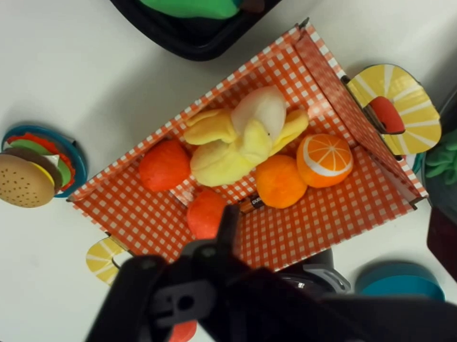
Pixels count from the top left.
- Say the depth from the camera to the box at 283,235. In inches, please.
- around 14.3 in
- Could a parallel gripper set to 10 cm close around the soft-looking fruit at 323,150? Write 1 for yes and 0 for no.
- 1
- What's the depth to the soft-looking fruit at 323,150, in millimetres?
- around 336 mm
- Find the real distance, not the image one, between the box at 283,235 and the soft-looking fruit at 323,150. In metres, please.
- around 0.099 m
